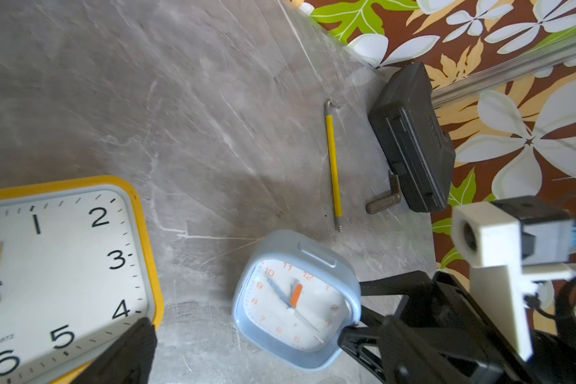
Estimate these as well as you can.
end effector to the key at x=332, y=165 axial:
27.5cm
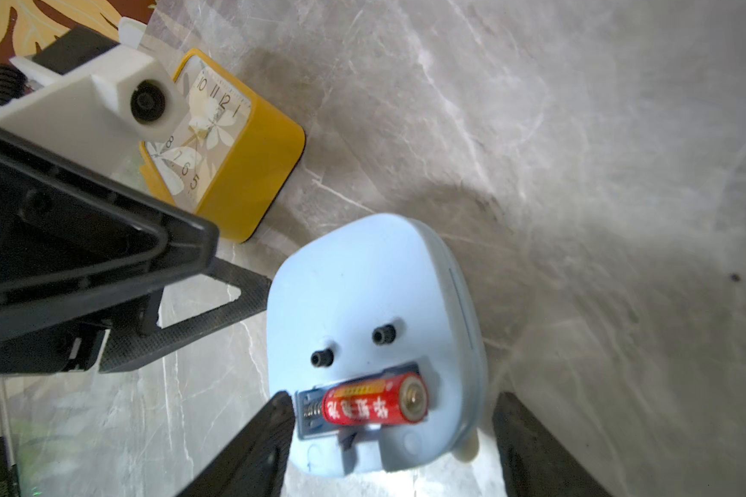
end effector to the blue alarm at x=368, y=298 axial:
2.9cm
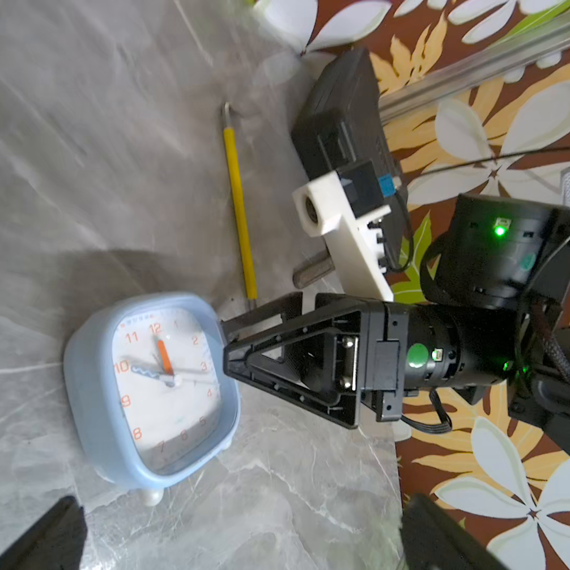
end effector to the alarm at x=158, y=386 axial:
9.1cm
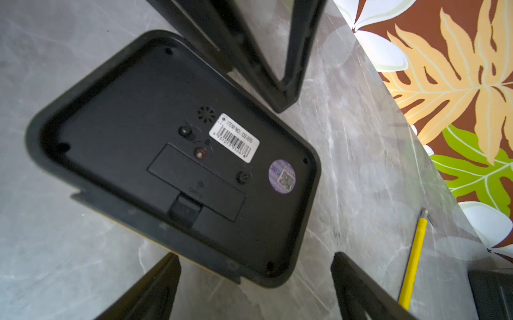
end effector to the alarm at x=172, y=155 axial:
2.8cm
